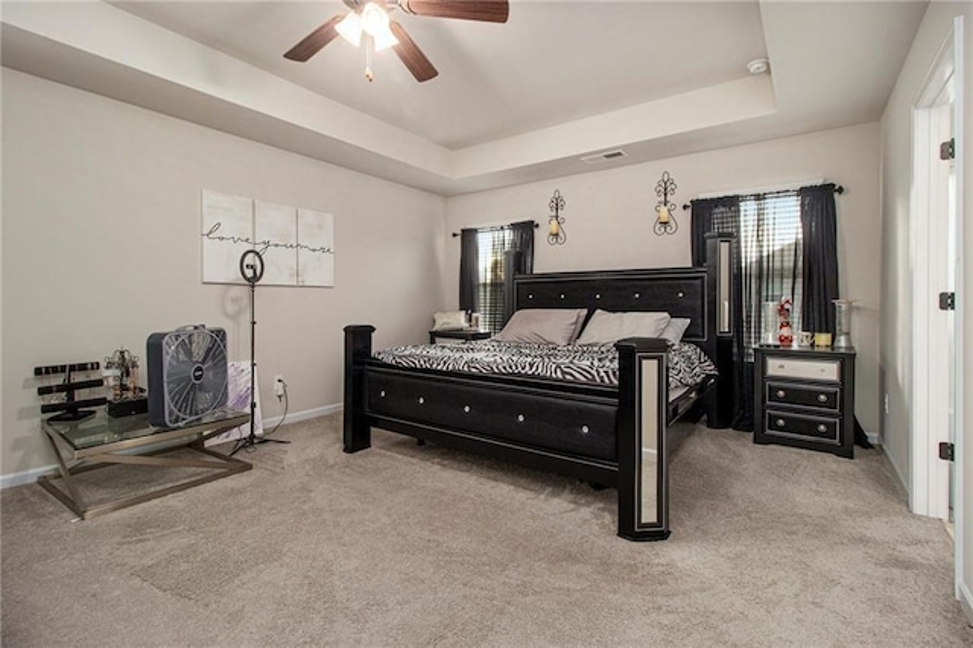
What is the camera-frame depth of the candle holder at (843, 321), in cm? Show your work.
Edge pixels: (843, 299), (842, 349)
Physical span parallel to the image plane ≈ 38.7 cm
Span in pixels = sqrt((843 - 842)^2 + (349 - 299)^2) = 50 px
Focal length ≈ 470 px
Distance = focal length * physical span / span in pixels = 470 * 38.7 / 50 = 363.8 cm
